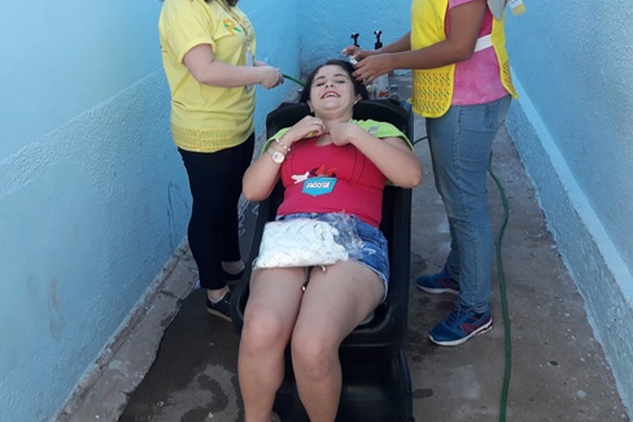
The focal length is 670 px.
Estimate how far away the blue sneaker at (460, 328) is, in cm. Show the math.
Edge pixels: (430, 340), (488, 311)
Real span across the line of sight ~ 25.0 cm
Span in the image = sqrt((488 - 430)**2 + (340 - 311)**2) = 65 px
Distance from the camera = focal length * real span / span in the image = 670 * 25.0 / 65 = 257.7 cm
